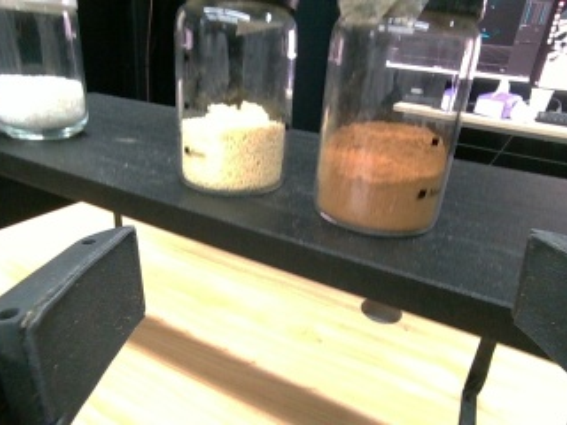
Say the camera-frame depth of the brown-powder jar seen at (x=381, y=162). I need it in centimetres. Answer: 15.0 centimetres
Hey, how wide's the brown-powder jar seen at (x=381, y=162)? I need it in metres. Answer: 0.051 metres
